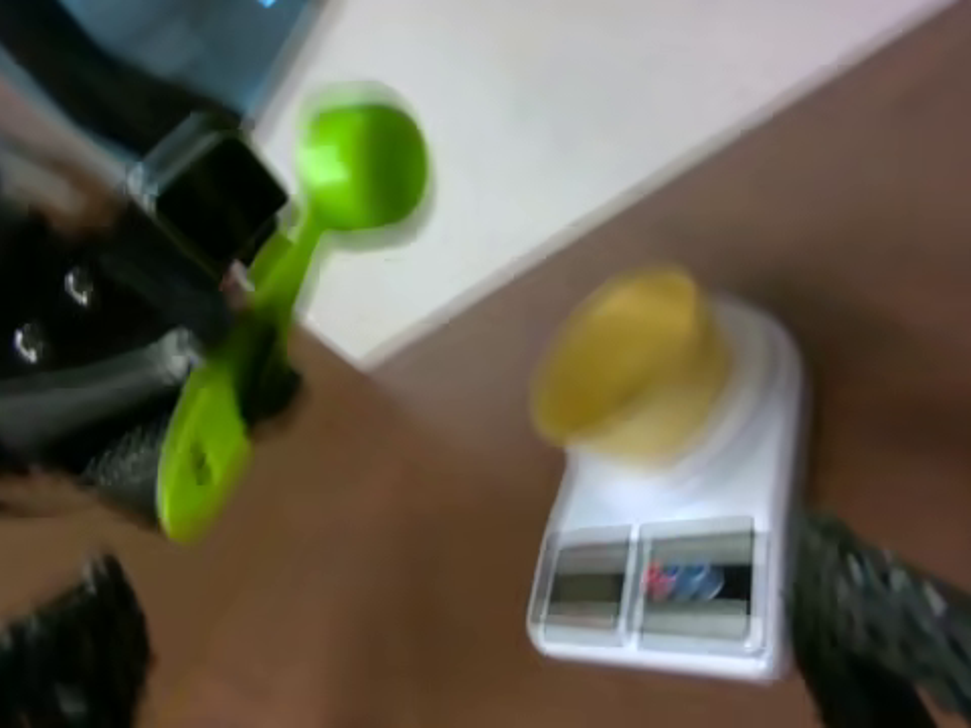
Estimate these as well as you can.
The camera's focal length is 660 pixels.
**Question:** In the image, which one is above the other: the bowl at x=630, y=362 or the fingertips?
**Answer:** The bowl at x=630, y=362 appears above the fingertips in the image.

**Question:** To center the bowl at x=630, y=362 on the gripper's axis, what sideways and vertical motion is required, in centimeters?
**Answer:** To line the gripper up with the bowl at x=630, y=362 in its own frame, it should move 11.4 centimeters to the right and 10.0 centimeters down.

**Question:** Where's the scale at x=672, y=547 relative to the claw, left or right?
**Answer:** Right.

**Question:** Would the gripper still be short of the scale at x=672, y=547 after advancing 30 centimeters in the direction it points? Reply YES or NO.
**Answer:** NO

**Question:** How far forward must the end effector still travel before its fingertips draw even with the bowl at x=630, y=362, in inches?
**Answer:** About 11.8 inches, forward only.

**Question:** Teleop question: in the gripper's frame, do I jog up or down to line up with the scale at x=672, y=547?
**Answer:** To aim directly at the scale at x=672, y=547, the end effector must shift, in its own frame, down.

